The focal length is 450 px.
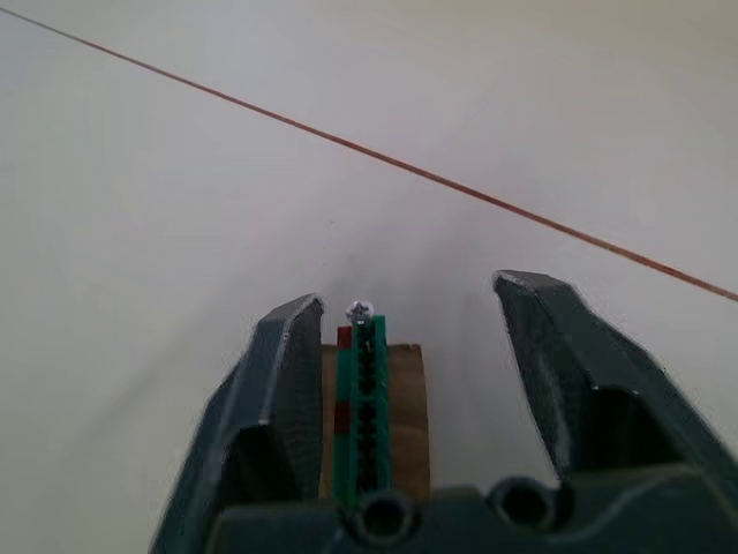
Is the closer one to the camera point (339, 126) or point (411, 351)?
point (411, 351)

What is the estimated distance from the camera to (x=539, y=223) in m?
0.143

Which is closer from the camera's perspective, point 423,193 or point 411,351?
point 411,351

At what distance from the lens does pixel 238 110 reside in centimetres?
17.6

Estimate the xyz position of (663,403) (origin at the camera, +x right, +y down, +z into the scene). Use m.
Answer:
(0.041, 0.018, 0.062)

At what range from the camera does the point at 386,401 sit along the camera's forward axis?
93mm

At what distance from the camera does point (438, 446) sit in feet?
0.328

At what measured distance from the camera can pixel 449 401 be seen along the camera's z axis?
10.3 centimetres

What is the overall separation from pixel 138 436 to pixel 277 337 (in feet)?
0.162

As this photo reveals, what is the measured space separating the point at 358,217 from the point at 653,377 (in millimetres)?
95

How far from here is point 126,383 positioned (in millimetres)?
108

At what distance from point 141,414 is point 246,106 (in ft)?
0.404

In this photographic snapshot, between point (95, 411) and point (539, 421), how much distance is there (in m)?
0.098

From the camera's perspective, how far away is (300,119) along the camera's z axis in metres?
0.173

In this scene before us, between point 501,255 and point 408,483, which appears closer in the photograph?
point 408,483

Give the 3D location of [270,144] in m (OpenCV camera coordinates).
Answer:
(-0.037, -0.047, 0.163)

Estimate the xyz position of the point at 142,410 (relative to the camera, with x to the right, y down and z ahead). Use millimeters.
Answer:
(-54, 32, 105)

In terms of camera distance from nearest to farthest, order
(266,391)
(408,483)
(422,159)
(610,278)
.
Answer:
(266,391) < (408,483) < (610,278) < (422,159)

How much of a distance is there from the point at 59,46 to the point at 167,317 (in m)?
0.168

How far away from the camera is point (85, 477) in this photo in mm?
95

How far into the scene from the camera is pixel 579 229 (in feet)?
0.466

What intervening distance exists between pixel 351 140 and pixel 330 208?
3.6cm

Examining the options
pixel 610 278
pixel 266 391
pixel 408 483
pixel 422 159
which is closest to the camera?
pixel 266 391
